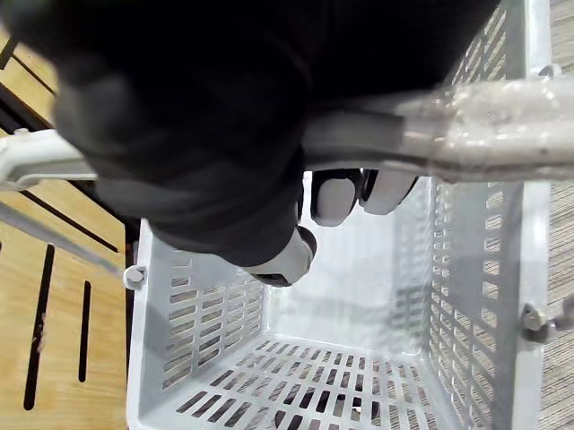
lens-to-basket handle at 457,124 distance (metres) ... 0.052
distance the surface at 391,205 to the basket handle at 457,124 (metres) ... 0.066
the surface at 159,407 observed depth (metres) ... 0.222
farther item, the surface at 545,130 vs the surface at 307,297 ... surface at 307,297
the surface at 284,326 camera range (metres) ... 0.372
